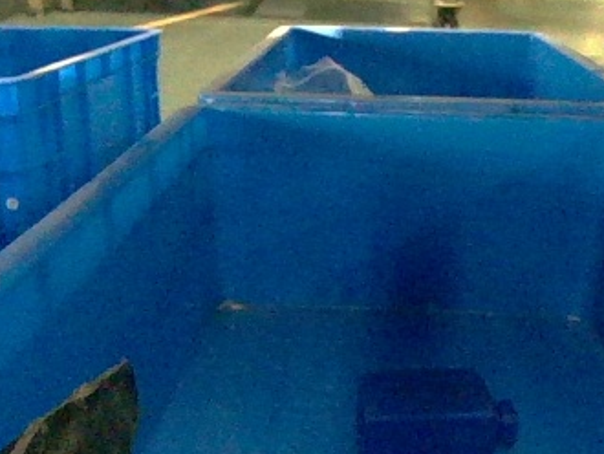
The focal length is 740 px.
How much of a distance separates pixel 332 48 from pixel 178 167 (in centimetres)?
55.8

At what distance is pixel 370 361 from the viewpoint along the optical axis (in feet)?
1.677

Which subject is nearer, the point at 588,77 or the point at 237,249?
the point at 237,249

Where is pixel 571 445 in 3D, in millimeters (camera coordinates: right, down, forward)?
(158, 129, 416)

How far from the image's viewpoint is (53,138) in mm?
694

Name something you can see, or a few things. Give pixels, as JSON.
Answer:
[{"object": "blue bin", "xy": [324, 136]}]

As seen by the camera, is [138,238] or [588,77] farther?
[588,77]

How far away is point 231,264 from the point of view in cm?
57.4

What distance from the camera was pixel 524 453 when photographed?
16.33 inches

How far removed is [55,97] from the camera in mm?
696

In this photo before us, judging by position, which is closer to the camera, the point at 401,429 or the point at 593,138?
the point at 401,429

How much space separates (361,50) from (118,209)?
66.6 centimetres

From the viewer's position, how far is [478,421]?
1.248 ft

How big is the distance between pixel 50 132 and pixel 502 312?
1.406 feet

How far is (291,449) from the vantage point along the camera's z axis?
0.431 metres

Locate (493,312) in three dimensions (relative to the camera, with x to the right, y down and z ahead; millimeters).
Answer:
(149, 66, 561)

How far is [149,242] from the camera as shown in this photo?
0.421 m

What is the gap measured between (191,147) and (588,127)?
0.275 meters
